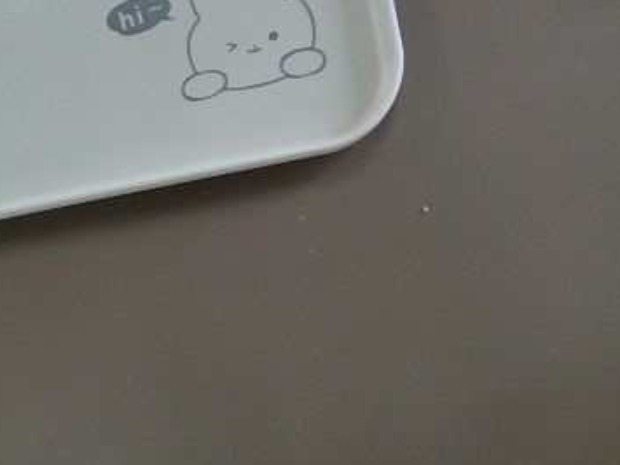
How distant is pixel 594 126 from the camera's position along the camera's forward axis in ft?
1.018

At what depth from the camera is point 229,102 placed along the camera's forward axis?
12.91 inches

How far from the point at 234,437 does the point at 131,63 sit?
6.29 inches

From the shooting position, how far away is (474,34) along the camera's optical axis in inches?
12.70

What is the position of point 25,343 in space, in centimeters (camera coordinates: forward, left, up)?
(32.0, 11.6, -4.5)

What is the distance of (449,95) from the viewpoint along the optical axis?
0.319 meters

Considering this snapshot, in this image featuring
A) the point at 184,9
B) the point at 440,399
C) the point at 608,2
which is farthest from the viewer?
the point at 184,9

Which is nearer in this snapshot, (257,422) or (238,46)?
(257,422)

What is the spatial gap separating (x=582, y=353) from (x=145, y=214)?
173mm

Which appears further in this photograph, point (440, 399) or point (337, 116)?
point (337, 116)

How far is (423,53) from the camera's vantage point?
0.324 m

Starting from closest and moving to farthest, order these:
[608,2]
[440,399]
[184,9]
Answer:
[440,399] < [608,2] < [184,9]

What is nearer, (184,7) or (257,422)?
(257,422)

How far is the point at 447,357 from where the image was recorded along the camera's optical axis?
0.300 meters

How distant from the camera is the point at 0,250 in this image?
330 millimetres

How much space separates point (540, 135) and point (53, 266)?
7.82 inches

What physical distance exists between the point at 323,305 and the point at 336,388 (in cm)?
3.2

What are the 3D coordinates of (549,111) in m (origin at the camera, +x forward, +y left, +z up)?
(0.313, -0.089, 0.046)

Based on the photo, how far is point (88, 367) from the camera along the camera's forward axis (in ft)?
1.034

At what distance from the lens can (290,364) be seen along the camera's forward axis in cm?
30.6

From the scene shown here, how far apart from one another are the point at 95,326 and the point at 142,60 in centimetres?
11.3

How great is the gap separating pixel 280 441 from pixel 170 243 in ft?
0.291

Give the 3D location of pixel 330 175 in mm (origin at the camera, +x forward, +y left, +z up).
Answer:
(319, -8, 22)
